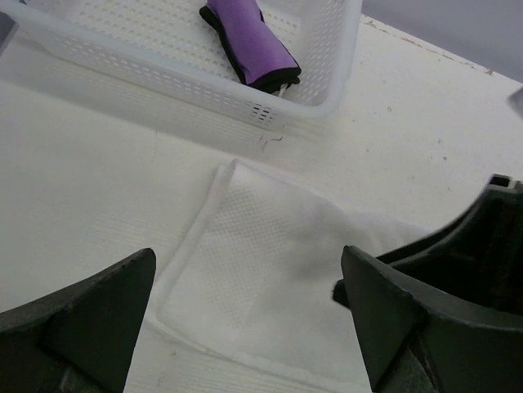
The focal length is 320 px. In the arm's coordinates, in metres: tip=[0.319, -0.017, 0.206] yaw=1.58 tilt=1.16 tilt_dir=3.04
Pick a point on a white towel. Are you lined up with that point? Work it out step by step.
White towel: pixel (242, 292)
Going straight down, the gripper lands at: (212, 277)
Gap right in the picture ≈ 0.031 m
Gap up in the picture ≈ -0.014 m
Picture right, in the arm's axes = (cos(yaw), sin(yaw)) = (cos(1.58), sin(1.58)) = (-0.009, 1.000)
Picture up, in the arm's axes = (-sin(yaw), cos(yaw)) = (-1.000, -0.009)
Move = gap right × picture right + gap up × picture up = 0.031 × (-0.009, 1.000) + (-0.014) × (-1.000, -0.009) = (0.014, 0.031) m
New position = tip + move = (0.319, -0.017) + (0.014, 0.031) = (0.333, 0.014) m
Distance to move = √(0.014² + 0.031²) = 0.034 m
Lined up (within 0.02 m)? 0.034 ≥ 0.02, so no
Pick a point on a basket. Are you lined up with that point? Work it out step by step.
Basket: pixel (155, 44)
Going straight down, the gripper lands at: (212, 277)
Gap right in the picture ≈ -0.082 m
Gap up in the picture ≈ 0.273 m
Picture right, in the arm's axes = (cos(yaw), sin(yaw)) = (cos(1.58), sin(1.58)) = (-0.009, 1.000)
Picture up, in the arm's axes = (-sin(yaw), cos(yaw)) = (-1.000, -0.009)
Move = gap right × picture right + gap up × picture up = -0.082 × (-0.009, 1.000) + 0.273 × (-1.000, -0.009) = (-0.272, -0.084) m
New position = tip + move = (0.319, -0.017) + (-0.272, -0.084) = (0.047, -0.101) m
Distance to move = √((-0.272)² + (-0.084)²) = 0.285 m
Lined up (within 0.02 m)? 0.285 ≥ 0.02, so no
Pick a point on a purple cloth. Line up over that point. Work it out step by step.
Purple cloth: pixel (260, 53)
Going straight down, the gripper lands at: (212, 277)
Gap right in the picture ≈ 0.037 m
Gap up in the picture ≈ 0.245 m
Picture right, in the arm's axes = (cos(yaw), sin(yaw)) = (cos(1.58), sin(1.58)) = (-0.009, 1.000)
Picture up, in the arm's axes = (-sin(yaw), cos(yaw)) = (-1.000, -0.009)
Move = gap right × picture right + gap up × picture up = 0.037 × (-0.009, 1.000) + 0.245 × (-1.000, -0.009) = (-0.245, 0.035) m
New position = tip + move = (0.319, -0.017) + (-0.245, 0.035) = (0.074, 0.018) m
Distance to move = √((-0.245)² + 0.035²) = 0.247 m
Lined up already (within 0.02 m)? 0.247 ≥ 0.02, so no
